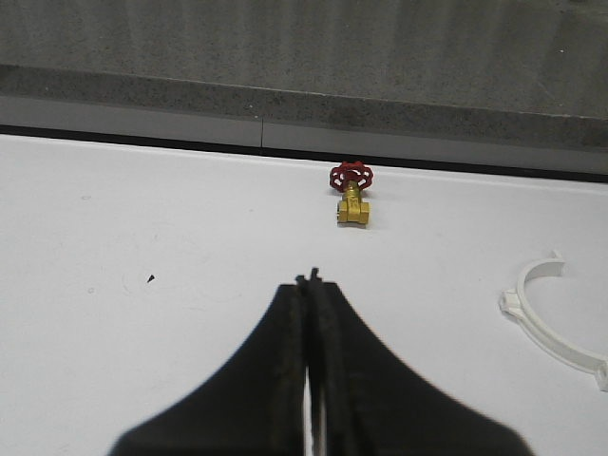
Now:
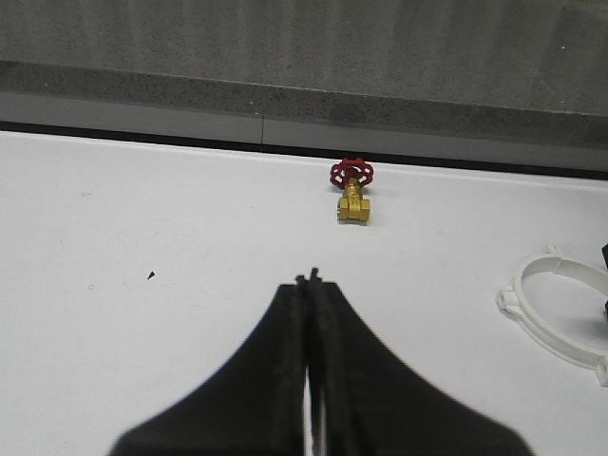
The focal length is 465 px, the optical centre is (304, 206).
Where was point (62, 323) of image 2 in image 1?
[61, 326]
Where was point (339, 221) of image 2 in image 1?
[338, 224]
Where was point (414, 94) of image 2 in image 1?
[413, 97]
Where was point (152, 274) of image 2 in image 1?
[152, 277]
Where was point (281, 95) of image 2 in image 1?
[281, 98]
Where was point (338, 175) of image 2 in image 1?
[337, 178]
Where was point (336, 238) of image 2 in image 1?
[336, 242]
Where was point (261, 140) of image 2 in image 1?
[261, 143]
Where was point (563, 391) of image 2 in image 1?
[564, 394]
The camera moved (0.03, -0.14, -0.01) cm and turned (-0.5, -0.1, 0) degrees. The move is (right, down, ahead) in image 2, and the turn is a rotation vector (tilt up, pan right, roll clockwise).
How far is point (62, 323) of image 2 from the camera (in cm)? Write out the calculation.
Match in image 1: (61, 326)
Lens distortion: small
With the camera's turn undone = (61, 326) rotated by (0.5, 0.1, 0) degrees = (63, 322)
Parallax in x = 63 - 62 = 1 px, too small to triangulate
Estimated depth ~ 38.7 cm
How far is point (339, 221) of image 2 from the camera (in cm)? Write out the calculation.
Match in image 1: (338, 224)
Lens distortion: small
With the camera's turn undone = (338, 224) rotated by (0.5, 0.1, 0) degrees = (339, 220)
Parallax in y = 220 - 221 = -1 px, too small to triangulate
Estimated depth ~ 52.3 cm
